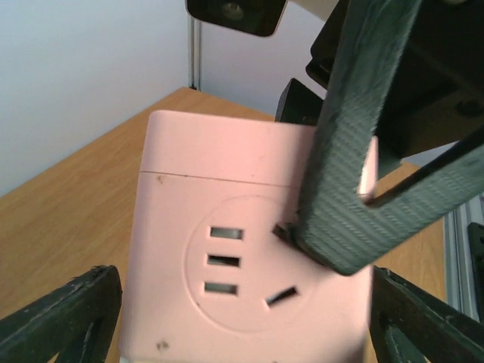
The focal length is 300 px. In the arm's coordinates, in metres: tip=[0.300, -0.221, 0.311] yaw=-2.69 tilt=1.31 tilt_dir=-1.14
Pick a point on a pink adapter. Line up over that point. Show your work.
Pink adapter: pixel (219, 293)
Going straight down, the gripper lands at: (241, 284)
Error right in the image ≈ -0.007 m
Error up in the image ≈ -0.017 m
Image right, in the arm's axes = (cos(yaw), sin(yaw)) = (cos(-2.69), sin(-2.69)) = (-0.900, -0.436)
Image up, in the arm's axes = (-sin(yaw), cos(yaw)) = (0.436, -0.900)
Move = error right · image right + error up · image up = -0.007 · (-0.900, -0.436) + (-0.017) · (0.436, -0.900) = (-0.001, 0.018) m
Goal = tip + move = (0.300, -0.221) + (-0.001, 0.018) = (0.299, -0.203) m
Distance to move = √((-0.001)² + 0.018²) = 0.018 m
Lined up before the move (within 0.02 m)? 0.018 < 0.02, so yes
